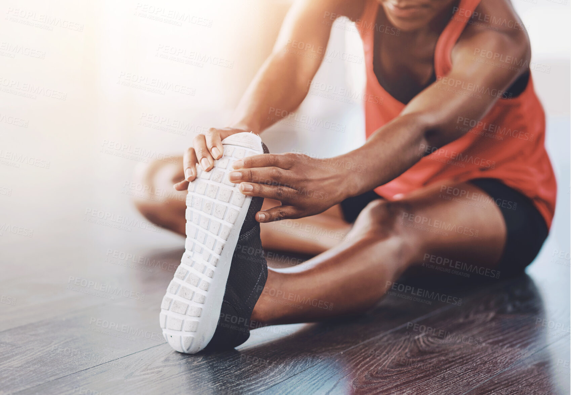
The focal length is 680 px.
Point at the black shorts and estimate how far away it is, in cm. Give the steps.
Location: (514, 219)
Edge pixels: (341, 202), (546, 233)
Size in pixels = √((546 − 341)² + (233 − 202)²) = 207 px
True size ≈ 36.2 cm
Distance = focal length × true size ÷ size in pixels = 680 × 36.2 ÷ 207 = 118.9 cm
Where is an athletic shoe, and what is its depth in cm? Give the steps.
Location: (217, 259)
Edge pixels: (197, 351), (238, 134)
Size in pixels = √((238 − 197)² + (351 − 134)²) = 221 px
True size ≈ 25.9 cm
Distance = focal length × true size ÷ size in pixels = 680 × 25.9 ÷ 221 = 79.7 cm
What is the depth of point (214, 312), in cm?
79.7
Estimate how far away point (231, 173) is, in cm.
78.2
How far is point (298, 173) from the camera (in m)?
0.83
